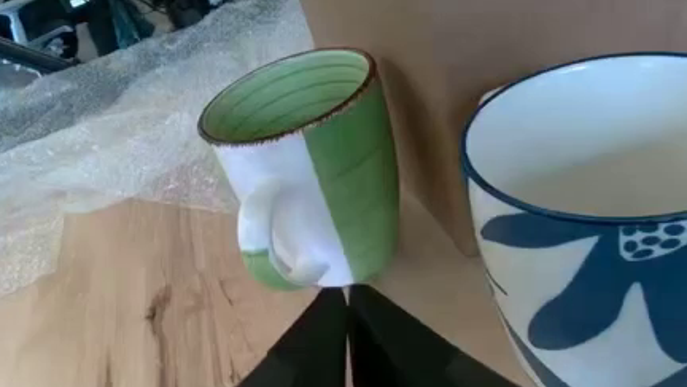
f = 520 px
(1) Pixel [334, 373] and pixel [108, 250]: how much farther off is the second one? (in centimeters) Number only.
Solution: 30.0
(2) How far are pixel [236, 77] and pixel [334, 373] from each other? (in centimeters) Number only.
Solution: 47.2
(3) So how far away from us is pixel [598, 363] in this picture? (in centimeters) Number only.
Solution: 15.0
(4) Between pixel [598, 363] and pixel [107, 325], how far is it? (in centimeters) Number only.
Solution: 26.7
